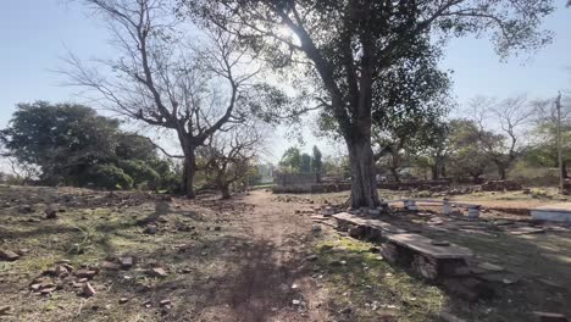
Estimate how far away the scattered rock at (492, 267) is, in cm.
401.0
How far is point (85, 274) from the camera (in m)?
3.985
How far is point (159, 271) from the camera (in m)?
4.314
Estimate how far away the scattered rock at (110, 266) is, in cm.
432.8
